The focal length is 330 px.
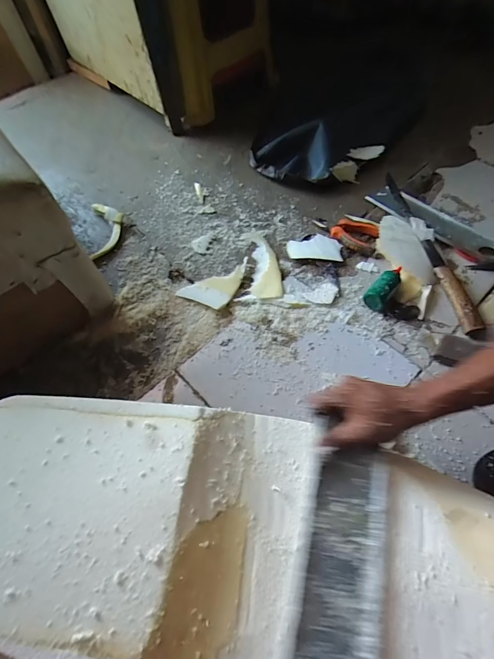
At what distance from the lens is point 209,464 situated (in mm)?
360

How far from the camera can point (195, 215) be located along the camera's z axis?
0.764 m

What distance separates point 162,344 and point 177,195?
0.395 m

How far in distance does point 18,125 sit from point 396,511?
1.296m

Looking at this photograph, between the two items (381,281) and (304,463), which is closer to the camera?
(304,463)

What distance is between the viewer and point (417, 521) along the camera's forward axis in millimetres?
348

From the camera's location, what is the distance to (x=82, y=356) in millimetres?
597

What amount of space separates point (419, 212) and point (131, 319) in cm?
64.4

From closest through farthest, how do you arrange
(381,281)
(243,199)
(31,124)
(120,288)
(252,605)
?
(252,605)
(381,281)
(120,288)
(243,199)
(31,124)

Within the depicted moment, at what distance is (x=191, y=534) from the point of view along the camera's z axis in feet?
1.059

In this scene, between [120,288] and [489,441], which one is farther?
[120,288]

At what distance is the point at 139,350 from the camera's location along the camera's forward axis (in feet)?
1.984

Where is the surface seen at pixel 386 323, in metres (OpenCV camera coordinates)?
(0.251, -0.012, 0.599)

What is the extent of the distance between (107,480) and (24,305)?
371 mm

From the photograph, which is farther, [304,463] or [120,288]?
[120,288]

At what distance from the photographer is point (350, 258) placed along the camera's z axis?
2.293 ft

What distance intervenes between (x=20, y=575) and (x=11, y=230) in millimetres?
390

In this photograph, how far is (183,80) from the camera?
83.1 cm

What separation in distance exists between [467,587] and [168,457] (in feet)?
1.022

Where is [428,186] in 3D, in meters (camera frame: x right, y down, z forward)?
(0.431, -0.339, 0.790)

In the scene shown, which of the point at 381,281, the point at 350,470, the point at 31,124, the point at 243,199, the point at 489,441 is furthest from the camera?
the point at 31,124

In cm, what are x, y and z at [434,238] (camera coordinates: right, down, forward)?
(38.1, -18.4, 67.7)

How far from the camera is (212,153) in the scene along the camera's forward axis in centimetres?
86.7
